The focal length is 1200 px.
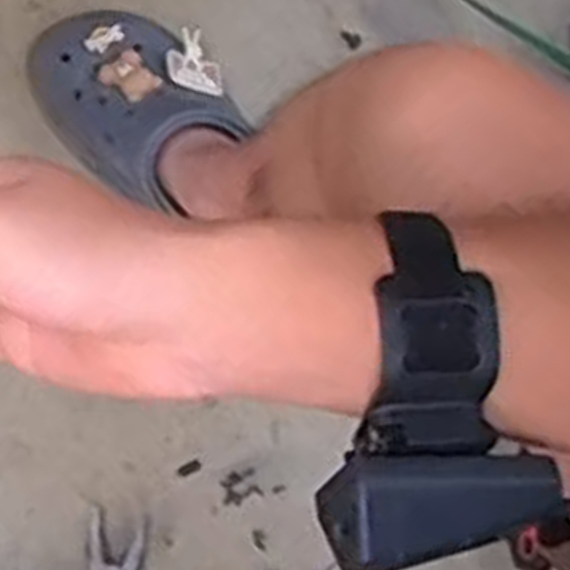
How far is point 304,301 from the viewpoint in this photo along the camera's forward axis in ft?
1.20

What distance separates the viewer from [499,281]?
37.0cm

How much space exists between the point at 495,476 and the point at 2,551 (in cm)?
52.1

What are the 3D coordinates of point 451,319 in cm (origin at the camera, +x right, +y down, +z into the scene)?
(4.8, 0.9, 35.9)

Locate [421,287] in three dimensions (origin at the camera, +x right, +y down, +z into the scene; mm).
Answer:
(40, 0, 362)

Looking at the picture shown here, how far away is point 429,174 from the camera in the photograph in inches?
16.71

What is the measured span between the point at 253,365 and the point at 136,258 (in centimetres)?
4.9

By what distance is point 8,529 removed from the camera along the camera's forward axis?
2.693ft

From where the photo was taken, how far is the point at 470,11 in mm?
896

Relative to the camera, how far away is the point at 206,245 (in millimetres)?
358

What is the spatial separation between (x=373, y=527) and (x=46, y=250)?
0.12m

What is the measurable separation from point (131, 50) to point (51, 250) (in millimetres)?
514

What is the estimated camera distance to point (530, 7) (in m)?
0.95

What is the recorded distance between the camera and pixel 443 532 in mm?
370

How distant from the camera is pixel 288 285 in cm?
36.3

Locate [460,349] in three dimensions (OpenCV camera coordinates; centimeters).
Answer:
(5.1, 1.8, 35.9)

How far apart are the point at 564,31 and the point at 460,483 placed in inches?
25.56

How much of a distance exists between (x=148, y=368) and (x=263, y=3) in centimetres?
60.1
